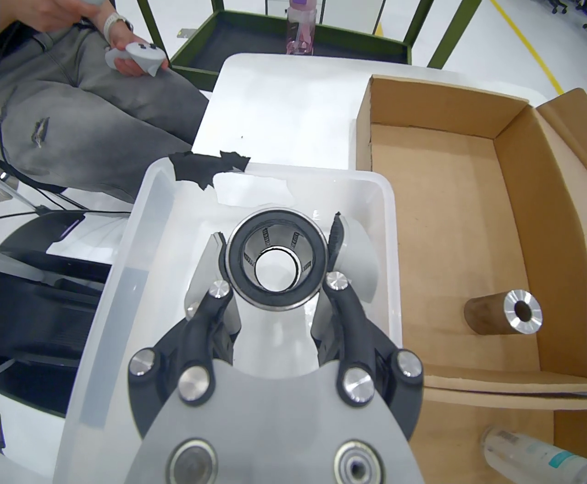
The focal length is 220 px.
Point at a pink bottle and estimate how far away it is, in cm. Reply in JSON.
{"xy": [302, 10], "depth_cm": 49.8}
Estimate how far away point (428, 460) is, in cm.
17.6
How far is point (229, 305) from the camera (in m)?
0.088
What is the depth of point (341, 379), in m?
0.058
